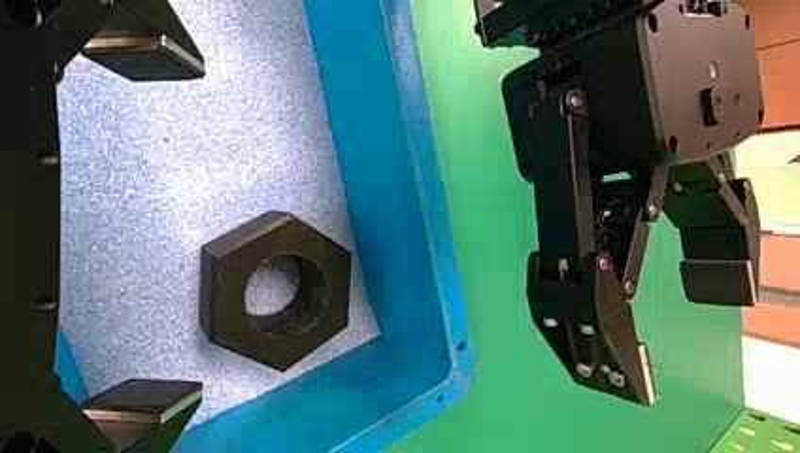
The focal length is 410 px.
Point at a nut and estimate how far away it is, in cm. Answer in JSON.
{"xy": [225, 291], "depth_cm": 22.8}
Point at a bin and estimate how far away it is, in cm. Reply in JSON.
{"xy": [429, 234], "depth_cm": 25.1}
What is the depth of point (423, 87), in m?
0.24
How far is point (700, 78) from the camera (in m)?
0.12
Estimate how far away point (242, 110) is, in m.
0.27
